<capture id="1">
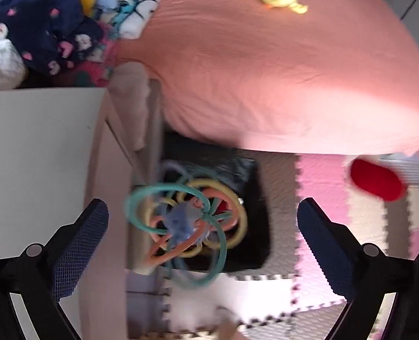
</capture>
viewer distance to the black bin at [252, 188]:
76.1cm
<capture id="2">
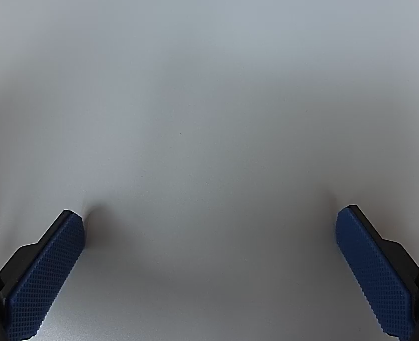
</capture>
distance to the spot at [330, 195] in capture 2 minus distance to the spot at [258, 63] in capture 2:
-3.7cm
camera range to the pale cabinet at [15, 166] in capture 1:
14.4cm
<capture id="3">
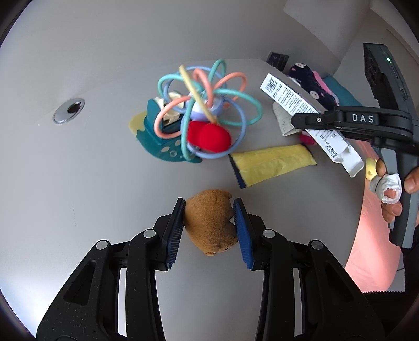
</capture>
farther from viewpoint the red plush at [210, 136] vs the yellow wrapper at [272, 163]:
the yellow wrapper
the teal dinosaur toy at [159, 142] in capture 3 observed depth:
18.7cm
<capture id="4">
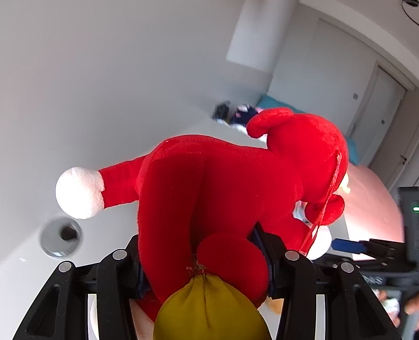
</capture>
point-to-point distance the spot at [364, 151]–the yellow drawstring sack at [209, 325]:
411.9cm
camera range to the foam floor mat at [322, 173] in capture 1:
100.5cm
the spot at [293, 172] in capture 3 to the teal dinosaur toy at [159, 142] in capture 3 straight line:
18.9cm
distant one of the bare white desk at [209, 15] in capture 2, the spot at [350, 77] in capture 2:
the bare white desk at [209, 15] in capture 2
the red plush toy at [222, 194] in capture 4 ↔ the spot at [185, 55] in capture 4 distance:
46.0cm
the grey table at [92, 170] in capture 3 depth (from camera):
15.3cm
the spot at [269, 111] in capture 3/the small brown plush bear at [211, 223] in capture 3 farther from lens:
the spot at [269, 111] in capture 3
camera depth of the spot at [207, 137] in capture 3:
15.1cm
